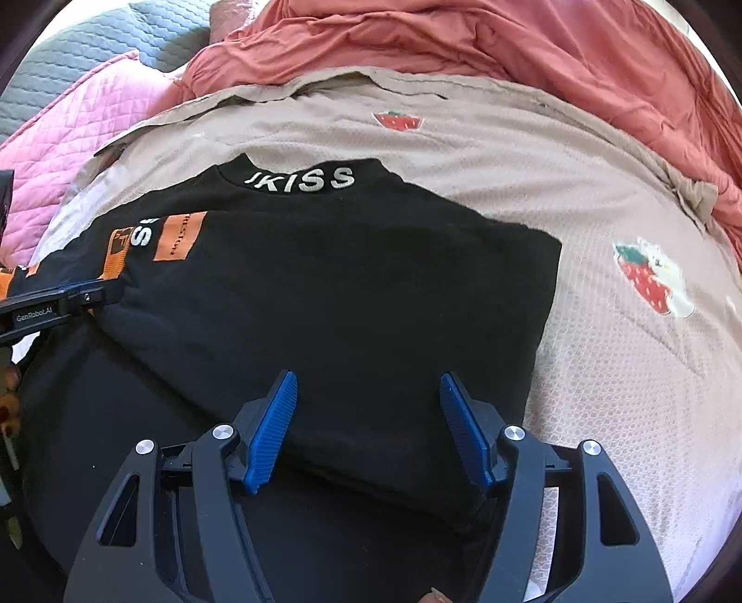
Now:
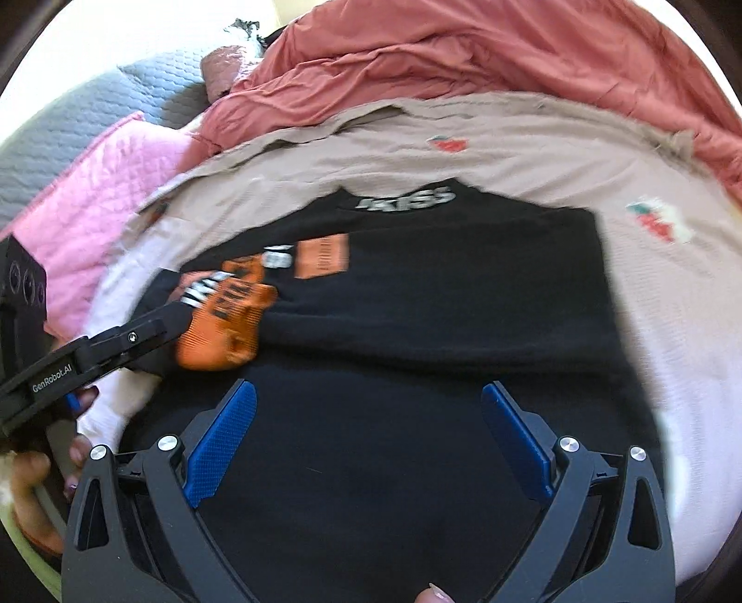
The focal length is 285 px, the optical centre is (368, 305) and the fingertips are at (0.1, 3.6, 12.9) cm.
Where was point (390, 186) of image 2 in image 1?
[298, 160]
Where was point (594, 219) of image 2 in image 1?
[558, 251]
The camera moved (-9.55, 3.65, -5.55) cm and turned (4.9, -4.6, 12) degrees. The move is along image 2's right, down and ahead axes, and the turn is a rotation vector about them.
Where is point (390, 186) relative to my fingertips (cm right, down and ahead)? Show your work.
Same point in image 1: (298, 160)
Lens distortion: too large to triangulate
Depth ~ 30.5 cm
Right of the camera ~ 2.5 cm
Down from the camera ~ -13.6 cm
Offset = (right, down, depth) - fingertips = (2.5, -13.6, 30.5) - (0.1, 3.6, 12.9) = (2.4, -17.2, 17.6) cm
Is that point where the fingertips would close? no
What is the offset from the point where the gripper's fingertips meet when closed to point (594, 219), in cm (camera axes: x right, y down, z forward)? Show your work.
Same point in image 1: (558, 251)
Lens distortion: too large to triangulate
Depth ~ 19.5 cm
Right of the camera ~ 21.2 cm
Down from the camera ~ -8.0 cm
Offset = (right, down, depth) - fingertips = (21.2, -8.0, 19.5) - (0.1, 3.6, 12.9) = (21.1, -11.6, 6.6) cm
Is that point where the fingertips would close? no
